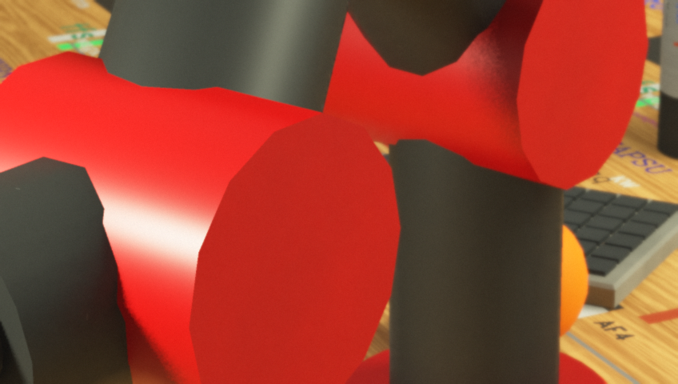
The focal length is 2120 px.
> Camera-to-point at (581, 242) range in inches? Round it.
45
> Which object has the greater depth, the point at (473, 302) or the point at (113, 117)?
point at (473, 302)
> Please report the distance between the lens and the point at (111, 330). Give it in inches. Round it.
24
> What distance separates the point at (435, 325) from the camera in inches? Round it.
35
> Does the point at (538, 80) lie farther from the camera than the point at (71, 322)?
yes
> If I drew a straight line from the point at (581, 242) to the point at (113, 117), how long would it be in inches? Round it.
22
> Can you estimate how far the point at (435, 325) is from the point at (71, 322) in inches? Round it.
12
